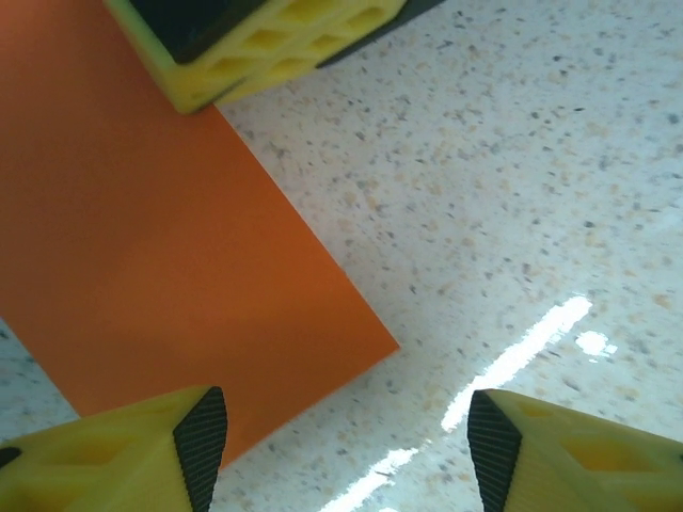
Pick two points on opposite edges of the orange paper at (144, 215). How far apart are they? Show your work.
Actual size ~ 9.1 cm
Opposite edges: (8, 321), (240, 142)
Size in the image = sqrt((240 - 8)**2 + (321 - 142)**2) = 293 px
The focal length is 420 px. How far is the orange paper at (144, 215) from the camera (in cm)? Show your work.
Depth = focal length * actual size / size in the image = 420 * 9.1 / 293 = 13.0 cm
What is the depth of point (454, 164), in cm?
13.6
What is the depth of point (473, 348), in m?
0.13
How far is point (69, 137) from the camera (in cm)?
12.8
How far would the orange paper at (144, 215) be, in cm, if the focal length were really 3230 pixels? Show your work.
Depth = focal length * actual size / size in the image = 3230 * 9.1 / 293 = 100.3 cm
